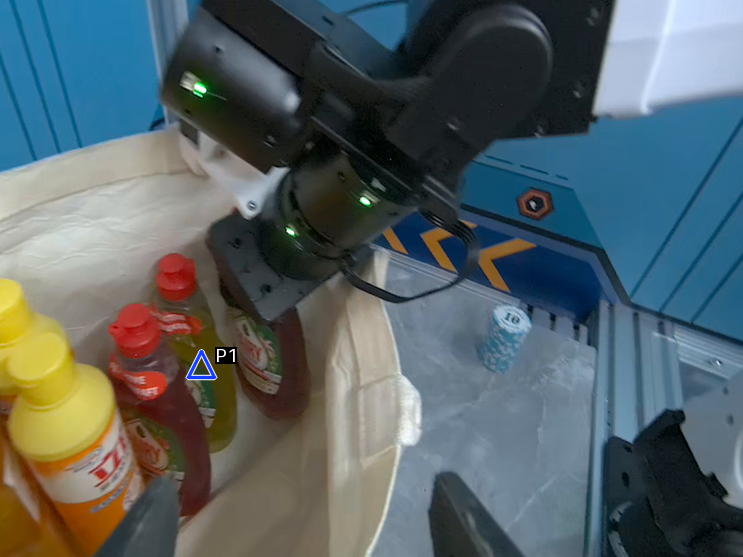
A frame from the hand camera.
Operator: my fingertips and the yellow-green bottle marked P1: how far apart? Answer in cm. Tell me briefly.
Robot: Something like 29 cm.
